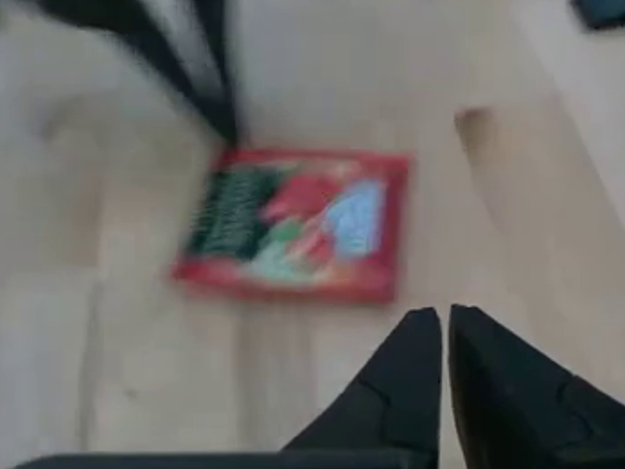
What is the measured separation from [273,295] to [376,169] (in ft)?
0.206

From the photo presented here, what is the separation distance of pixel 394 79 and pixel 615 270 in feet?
0.395

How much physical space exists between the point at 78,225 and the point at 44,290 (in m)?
0.027

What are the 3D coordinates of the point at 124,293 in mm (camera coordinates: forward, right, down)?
(208, -63, 20)

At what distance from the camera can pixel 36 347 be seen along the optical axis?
201mm

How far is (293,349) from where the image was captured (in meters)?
0.188

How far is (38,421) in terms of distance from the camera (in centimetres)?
18.8

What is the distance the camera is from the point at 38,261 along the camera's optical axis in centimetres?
22.0

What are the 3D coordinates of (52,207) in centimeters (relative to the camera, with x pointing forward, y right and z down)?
(23.3, -9.7, -1.0)

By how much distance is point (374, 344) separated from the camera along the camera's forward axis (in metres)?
0.185

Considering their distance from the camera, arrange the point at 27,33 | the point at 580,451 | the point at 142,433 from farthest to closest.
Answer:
the point at 27,33, the point at 142,433, the point at 580,451

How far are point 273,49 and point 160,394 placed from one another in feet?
0.522

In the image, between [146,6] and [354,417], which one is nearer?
[354,417]

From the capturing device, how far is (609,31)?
24.8 centimetres

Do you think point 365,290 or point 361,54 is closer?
point 365,290

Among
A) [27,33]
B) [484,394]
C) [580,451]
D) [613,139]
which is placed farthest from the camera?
[27,33]

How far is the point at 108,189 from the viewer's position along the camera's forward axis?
0.235 m

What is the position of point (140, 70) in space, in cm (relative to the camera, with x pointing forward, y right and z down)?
(27.0, -7.6, -7.4)

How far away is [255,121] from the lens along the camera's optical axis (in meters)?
0.244

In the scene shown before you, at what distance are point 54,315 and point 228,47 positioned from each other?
0.108 metres

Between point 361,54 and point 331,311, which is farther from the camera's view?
point 361,54

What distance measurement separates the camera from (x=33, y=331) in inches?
8.07

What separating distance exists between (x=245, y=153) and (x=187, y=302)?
0.065m
